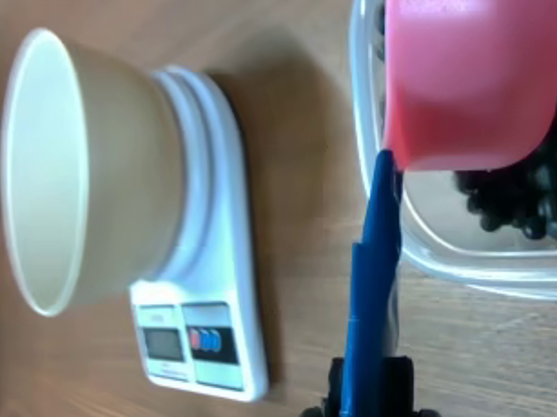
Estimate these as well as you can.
Can you tell how far the spot at (532,254) is from the camera, in cm? Reply in plain English.
=> Approximately 14.7 cm.
Give the depth of the spot at (9,42) relative to the camera. I need it in cm. Reply in plain English.
=> Maybe 87.9 cm.
the depth at the spot at (541,234), in cm? Reply in plain English.
=> 15.7 cm or so.
Which of these two is further from the camera: the spot at (282,203), the spot at (64,218)? Reply in plain English.
=> The spot at (64,218), it's more distant.
For this image, determine the depth of the spot at (93,185). I need it in cm. Reply in plain English.
=> About 30.9 cm.
